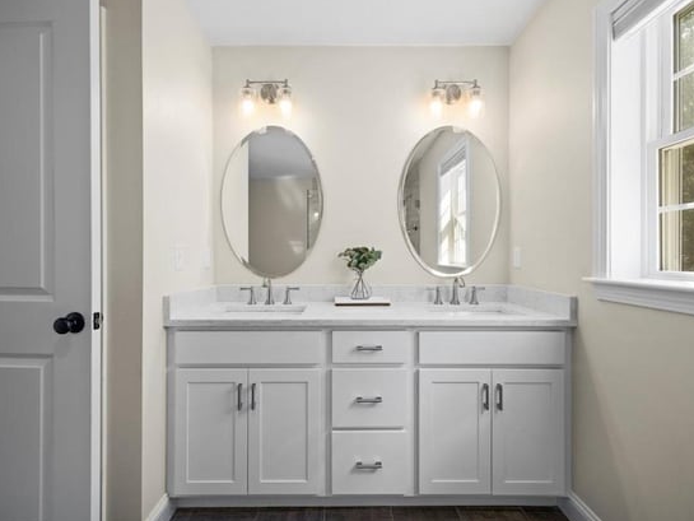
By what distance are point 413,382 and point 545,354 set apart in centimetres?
61

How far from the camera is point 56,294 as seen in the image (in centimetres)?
159

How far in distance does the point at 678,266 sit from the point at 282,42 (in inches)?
89.8

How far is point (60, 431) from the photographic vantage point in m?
1.60

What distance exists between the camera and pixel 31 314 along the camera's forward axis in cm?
160

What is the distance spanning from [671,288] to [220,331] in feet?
5.62

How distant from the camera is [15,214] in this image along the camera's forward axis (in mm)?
1608

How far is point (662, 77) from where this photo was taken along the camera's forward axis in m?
1.73

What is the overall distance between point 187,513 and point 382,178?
2.00 m

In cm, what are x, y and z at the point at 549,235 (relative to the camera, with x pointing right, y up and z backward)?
(99, 12, -231)

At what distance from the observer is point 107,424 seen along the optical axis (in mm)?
1818

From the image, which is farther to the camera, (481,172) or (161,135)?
(481,172)

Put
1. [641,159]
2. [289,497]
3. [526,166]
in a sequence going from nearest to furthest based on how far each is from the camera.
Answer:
[641,159]
[289,497]
[526,166]

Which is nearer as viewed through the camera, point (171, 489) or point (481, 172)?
point (171, 489)

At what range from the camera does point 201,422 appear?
6.93ft

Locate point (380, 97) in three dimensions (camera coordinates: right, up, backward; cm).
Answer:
(20, 97, -279)

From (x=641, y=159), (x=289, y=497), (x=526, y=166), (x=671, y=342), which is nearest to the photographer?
(x=671, y=342)

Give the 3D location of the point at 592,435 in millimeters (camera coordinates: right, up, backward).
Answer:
(1008, -715, -1945)

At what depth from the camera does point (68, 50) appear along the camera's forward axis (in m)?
1.58

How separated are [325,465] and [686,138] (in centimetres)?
190

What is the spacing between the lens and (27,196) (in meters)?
1.61

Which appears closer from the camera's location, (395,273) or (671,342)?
(671,342)

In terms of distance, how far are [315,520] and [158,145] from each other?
176cm
